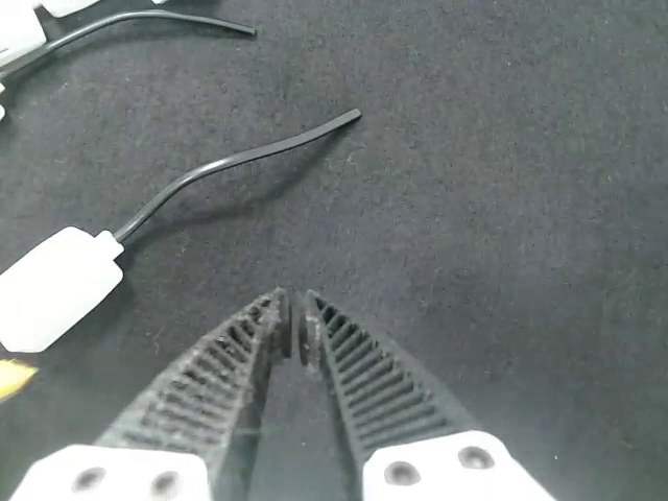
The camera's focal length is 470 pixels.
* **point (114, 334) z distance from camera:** 20 centimeters
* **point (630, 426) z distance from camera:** 19 centimeters
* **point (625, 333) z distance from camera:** 20 centimeters
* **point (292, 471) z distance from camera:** 19 centimeters
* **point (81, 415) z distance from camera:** 19 centimeters
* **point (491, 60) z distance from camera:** 23 centimeters
